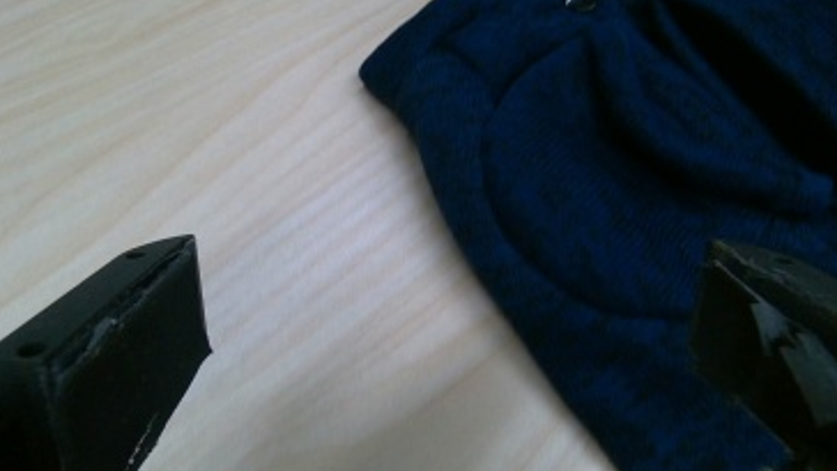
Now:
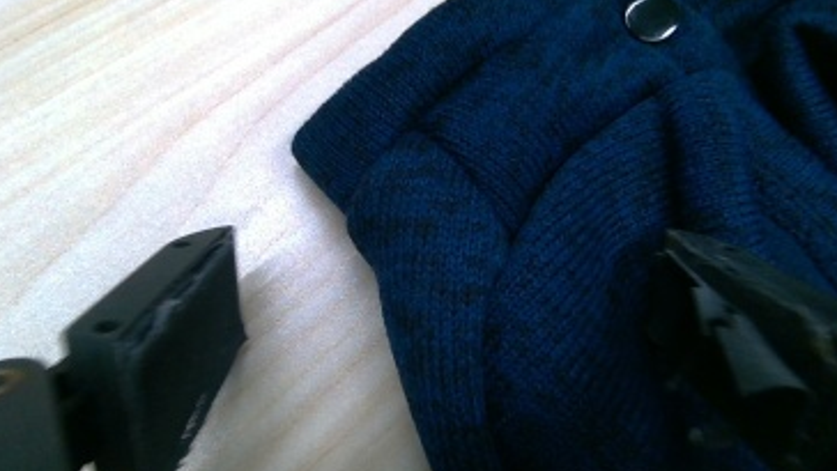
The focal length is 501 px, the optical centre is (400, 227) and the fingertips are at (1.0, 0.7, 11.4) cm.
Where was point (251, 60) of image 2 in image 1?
[329, 31]
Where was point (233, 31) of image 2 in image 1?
[316, 15]
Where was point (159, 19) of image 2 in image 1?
[269, 8]
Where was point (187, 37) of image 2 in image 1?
[286, 18]
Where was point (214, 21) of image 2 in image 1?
[303, 10]
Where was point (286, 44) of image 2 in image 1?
[351, 23]
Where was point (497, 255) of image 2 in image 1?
[489, 104]
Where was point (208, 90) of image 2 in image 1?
[300, 47]
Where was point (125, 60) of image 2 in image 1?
[247, 29]
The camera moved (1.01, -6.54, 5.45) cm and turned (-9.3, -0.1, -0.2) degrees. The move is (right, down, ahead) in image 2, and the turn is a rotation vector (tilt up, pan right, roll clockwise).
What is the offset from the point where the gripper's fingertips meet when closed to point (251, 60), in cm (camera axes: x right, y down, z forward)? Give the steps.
Same point in image 1: (329, 31)
Lens distortion: small
Corrected for the turn = (329, 31) rotated by (9.3, 0.1, 0.2) degrees = (325, -70)
Shift in y = -70 - 60 = -130 px
Pixels from centre = -70 - 227 = -297 px
Depth = (focal length * move down - pixels from centre * move ahead) / shift = (501 * (-6.54) - (-297) * 5.45) / (-130) = (-3276.54 - (-1618.65)) / (-130) = -1657.89 / (-130) = 12.8 cm
Right of the camera = (x - centre x) * depth / focal length = (251 - 400) * 12.8 / 501 = -3.8 cm
Down from the camera = (y - centre y) * depth / focal length = (60 - 227) * 12.8 / 501 = -4.3 cm
From the fingertips = (right, down, depth) - fingertips = (-3.8, -4.3, 12.8) - (1.0, 0.7, 11.4) = (-4.8, -5.0, 1.4) cm
Is that point where the fingertips would close? no
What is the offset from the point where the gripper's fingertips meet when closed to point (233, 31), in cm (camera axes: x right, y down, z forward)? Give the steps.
Same point in image 1: (316, 15)
Lens distortion: small
Corrected for the turn = (316, 15) rotated by (9.3, 0.1, 0.2) degrees = (310, -89)
Shift in y = -89 - 31 = -120 px
Pixels from centre = -89 - 227 = -316 px
Depth = (focal length * move down - pixels from centre * move ahead) / shift = (501 * (-6.54) - (-316) * 5.45) / (-120) = (-3276.54 - (-1722.2)) / (-120) = -1554.34 / (-120) = 13.0 cm
Right of the camera = (x - centre x) * depth / focal length = (233 - 400) * 13.0 / 501 = -4.3 cm
Down from the camera = (y - centre y) * depth / focal length = (31 - 227) * 13.0 / 501 = -5.1 cm
From the fingertips = (right, down, depth) - fingertips = (-4.3, -5.1, 13.0) - (1.0, 0.7, 11.4) = (-5.3, -5.8, 1.6) cm
Is that point where the fingertips would close? no
